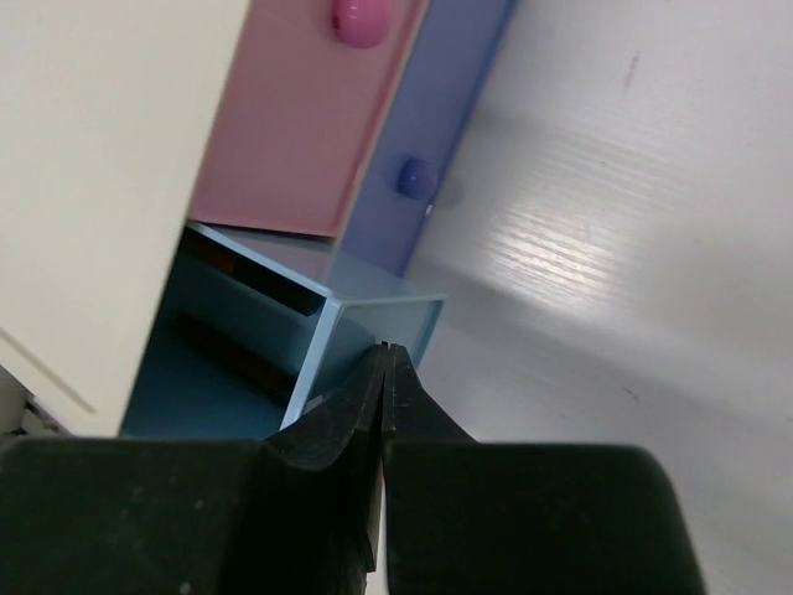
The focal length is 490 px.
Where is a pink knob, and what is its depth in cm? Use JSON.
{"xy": [362, 21], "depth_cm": 14.8}
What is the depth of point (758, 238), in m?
0.21
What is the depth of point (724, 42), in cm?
21.3
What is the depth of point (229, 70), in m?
0.12
